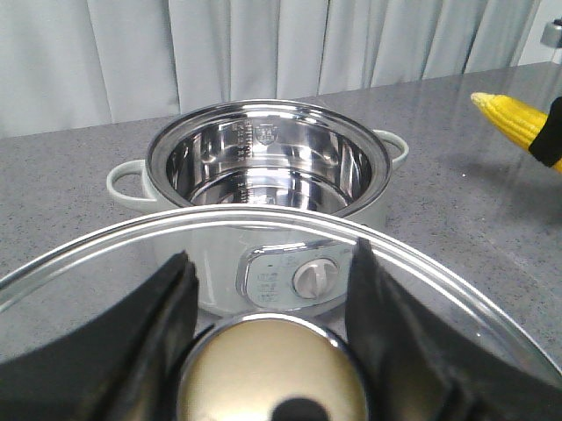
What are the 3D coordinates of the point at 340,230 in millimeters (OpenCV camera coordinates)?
(27, 18, 200)

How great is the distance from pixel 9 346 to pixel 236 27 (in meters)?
0.56

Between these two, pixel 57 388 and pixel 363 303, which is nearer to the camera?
pixel 57 388

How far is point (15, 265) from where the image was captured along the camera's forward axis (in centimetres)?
46.5

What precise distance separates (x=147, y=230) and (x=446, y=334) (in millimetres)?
140

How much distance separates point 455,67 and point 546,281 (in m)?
0.65

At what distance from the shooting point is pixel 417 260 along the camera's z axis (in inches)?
7.23

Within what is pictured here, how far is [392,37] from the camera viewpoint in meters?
0.87

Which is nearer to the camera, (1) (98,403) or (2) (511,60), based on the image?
(1) (98,403)

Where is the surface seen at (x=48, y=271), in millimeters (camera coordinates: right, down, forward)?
(-86, 30, 161)

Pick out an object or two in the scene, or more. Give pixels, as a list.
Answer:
- glass lid (115, 254)

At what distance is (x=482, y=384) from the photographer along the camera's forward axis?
0.216 ft

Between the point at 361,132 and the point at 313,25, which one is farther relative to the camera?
the point at 313,25

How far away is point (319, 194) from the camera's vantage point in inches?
20.15

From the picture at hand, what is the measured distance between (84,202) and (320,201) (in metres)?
0.30

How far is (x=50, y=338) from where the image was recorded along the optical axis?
0.40m

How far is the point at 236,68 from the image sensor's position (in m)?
0.77

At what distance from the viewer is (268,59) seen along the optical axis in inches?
31.25
